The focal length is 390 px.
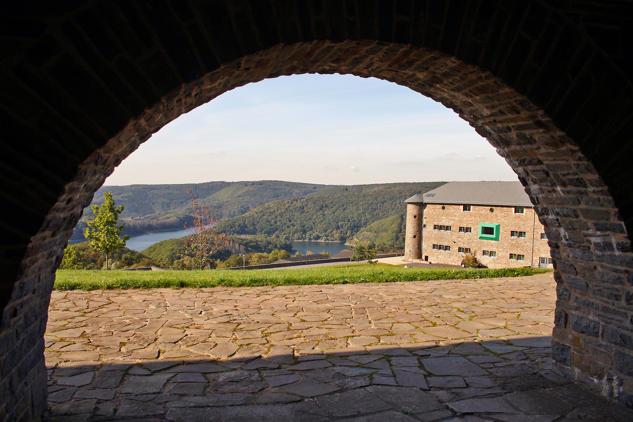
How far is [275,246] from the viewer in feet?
200

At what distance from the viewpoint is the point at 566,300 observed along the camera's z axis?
338 centimetres

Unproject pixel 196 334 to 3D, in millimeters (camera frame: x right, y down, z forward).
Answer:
(-1412, 1445, 4553)

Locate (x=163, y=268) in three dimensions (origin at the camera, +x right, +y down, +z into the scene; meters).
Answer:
(-10.77, 4.04, 27.33)

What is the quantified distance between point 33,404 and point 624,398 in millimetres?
4128

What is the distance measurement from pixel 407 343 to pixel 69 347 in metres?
3.60

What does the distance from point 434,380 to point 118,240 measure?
1513 cm

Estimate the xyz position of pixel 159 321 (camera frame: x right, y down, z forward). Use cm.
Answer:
(-201, 142, 497)

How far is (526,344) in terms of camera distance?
4.30 meters

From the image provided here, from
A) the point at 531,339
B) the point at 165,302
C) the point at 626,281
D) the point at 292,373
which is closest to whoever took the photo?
the point at 626,281

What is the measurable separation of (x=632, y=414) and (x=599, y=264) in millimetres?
1087

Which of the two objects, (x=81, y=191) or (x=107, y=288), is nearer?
(x=81, y=191)

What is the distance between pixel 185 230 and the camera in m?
23.5

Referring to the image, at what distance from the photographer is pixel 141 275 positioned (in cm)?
795

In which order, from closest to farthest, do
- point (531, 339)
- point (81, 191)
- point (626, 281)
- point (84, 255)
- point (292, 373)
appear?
1. point (81, 191)
2. point (626, 281)
3. point (292, 373)
4. point (531, 339)
5. point (84, 255)

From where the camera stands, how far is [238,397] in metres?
3.09

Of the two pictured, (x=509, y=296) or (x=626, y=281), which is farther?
(x=509, y=296)

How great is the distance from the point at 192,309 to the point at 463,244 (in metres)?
28.5

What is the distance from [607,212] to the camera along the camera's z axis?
269cm

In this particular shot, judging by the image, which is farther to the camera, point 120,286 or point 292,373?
point 120,286

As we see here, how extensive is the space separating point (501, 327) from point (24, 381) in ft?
16.0

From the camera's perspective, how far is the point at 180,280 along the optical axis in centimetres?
734

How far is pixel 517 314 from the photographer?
554 centimetres
